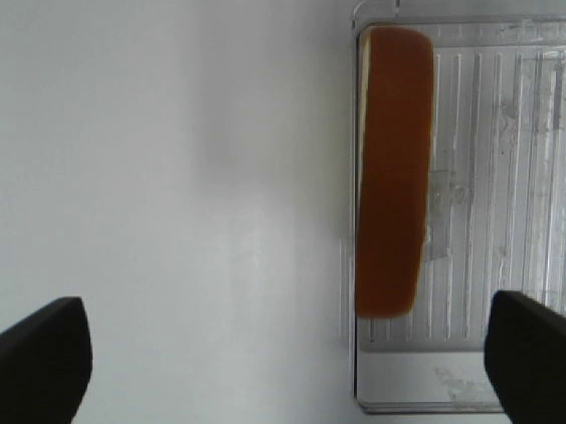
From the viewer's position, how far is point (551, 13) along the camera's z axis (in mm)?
268

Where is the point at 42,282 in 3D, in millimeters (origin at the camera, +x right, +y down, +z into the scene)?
(-143, 42, 301)

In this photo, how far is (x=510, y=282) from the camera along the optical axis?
29.2 cm

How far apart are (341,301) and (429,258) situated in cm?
5.8

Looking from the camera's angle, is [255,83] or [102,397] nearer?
[255,83]

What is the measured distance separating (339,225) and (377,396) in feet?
0.35

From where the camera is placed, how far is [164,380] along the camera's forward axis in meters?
0.31

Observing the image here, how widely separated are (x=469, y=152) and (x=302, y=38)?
114 millimetres

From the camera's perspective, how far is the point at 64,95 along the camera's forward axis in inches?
11.16

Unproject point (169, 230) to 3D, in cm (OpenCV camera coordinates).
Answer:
(-6.7, 1.1, 29.3)

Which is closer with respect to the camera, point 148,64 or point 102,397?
point 148,64

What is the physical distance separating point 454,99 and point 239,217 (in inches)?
5.48

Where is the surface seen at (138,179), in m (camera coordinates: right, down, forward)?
(-0.084, -0.019, 0.289)

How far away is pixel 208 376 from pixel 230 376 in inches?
0.53

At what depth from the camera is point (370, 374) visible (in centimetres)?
30.3

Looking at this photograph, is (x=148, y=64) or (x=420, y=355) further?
(x=420, y=355)

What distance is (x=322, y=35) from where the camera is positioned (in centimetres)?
27.3

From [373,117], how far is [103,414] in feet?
0.80

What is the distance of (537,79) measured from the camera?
27.3 centimetres

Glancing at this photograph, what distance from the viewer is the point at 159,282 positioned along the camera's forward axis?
0.30 meters

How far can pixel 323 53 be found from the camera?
0.28 meters
